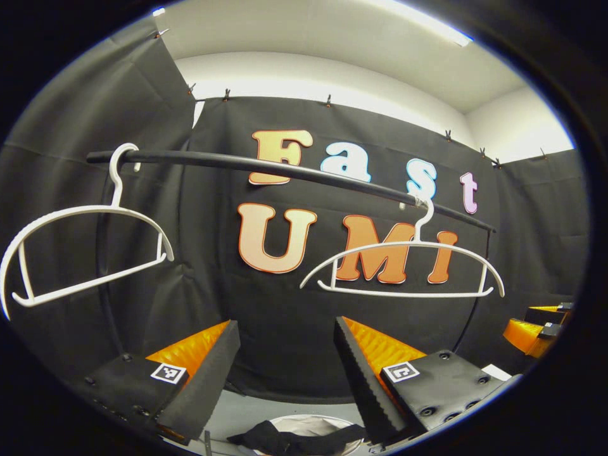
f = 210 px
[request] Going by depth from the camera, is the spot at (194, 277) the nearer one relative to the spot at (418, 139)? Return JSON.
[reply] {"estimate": true}
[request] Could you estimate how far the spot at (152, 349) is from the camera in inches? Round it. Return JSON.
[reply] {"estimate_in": 21}
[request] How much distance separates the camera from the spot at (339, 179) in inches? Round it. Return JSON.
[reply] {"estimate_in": 11}
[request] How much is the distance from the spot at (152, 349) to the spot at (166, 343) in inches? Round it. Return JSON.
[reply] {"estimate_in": 3}
